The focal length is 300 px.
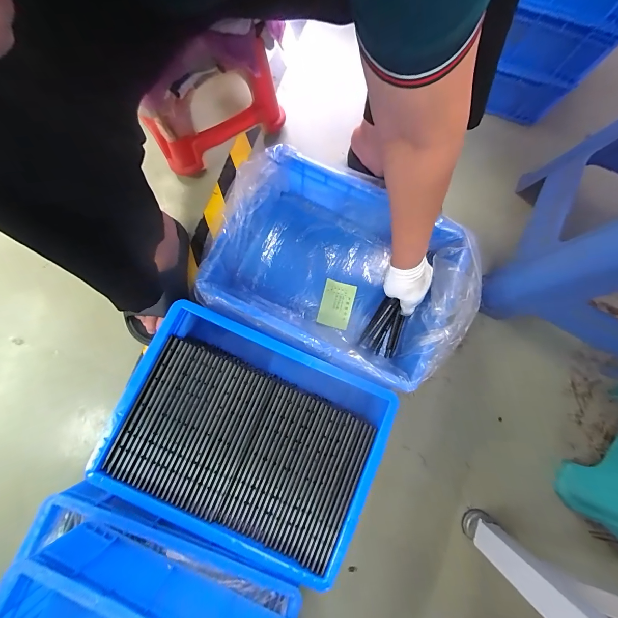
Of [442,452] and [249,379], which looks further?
[442,452]

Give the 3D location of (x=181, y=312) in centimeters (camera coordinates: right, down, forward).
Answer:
(-21.4, 0.6, 49.7)

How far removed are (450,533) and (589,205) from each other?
77.1 centimetres

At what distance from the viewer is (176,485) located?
45.2 cm

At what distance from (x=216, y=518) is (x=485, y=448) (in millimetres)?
501

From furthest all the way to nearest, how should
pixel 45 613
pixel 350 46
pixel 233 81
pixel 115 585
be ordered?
pixel 350 46 > pixel 233 81 > pixel 45 613 > pixel 115 585

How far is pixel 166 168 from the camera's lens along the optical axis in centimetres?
63.3

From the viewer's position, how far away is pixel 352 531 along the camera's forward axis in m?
0.45

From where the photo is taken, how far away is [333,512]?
45.5cm

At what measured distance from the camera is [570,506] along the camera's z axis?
1.766 feet

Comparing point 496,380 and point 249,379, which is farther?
point 496,380

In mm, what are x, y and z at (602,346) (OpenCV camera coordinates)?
(496, 63, 500)

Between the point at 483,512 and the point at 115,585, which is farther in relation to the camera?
the point at 483,512

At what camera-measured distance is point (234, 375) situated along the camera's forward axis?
48.2 centimetres

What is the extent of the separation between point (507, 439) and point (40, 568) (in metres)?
0.73

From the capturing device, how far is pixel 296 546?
45.0cm

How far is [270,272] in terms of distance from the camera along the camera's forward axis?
24.05 inches

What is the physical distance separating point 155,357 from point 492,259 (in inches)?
27.45

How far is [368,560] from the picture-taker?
1.767ft

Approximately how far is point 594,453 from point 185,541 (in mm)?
755

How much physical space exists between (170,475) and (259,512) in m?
0.15

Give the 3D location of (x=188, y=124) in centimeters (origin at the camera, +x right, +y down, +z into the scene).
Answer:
(-22.1, -33.7, 54.1)

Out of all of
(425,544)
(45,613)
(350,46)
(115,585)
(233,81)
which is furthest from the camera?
(350,46)
